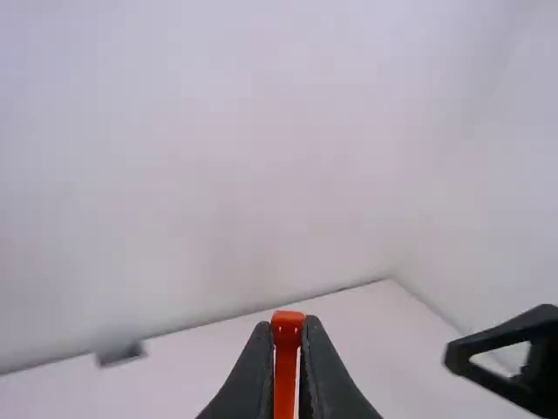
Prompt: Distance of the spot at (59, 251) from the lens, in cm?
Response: Close to 39.6 centimeters.

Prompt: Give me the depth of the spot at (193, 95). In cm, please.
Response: It's about 40.1 centimeters away.

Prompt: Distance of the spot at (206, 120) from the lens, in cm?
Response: It's about 42.6 centimeters away.

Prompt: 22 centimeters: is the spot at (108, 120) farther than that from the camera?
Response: Yes.

